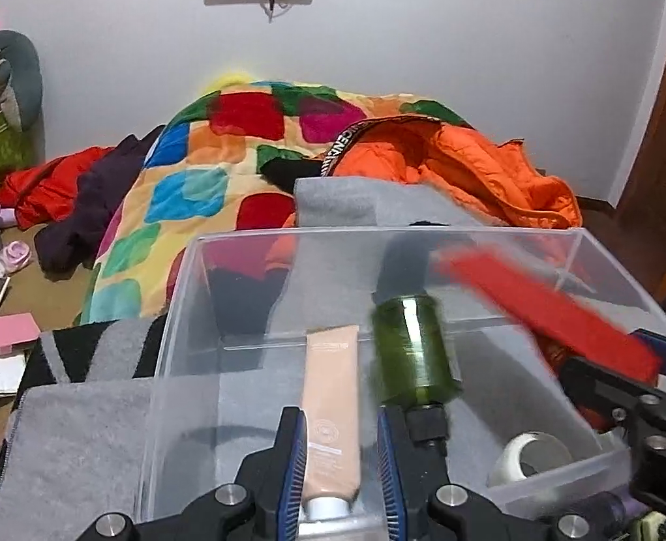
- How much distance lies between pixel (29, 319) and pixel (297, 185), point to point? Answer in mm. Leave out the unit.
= 553
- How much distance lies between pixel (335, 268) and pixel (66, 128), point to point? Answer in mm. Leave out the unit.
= 1811
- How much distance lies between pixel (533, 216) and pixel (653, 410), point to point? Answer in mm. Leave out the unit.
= 393
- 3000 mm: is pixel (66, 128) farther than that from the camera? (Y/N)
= N
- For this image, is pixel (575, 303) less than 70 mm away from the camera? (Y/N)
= N
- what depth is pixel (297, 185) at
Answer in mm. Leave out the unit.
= 411
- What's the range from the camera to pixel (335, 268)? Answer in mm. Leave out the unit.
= 230
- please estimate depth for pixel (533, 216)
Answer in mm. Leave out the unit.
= 442
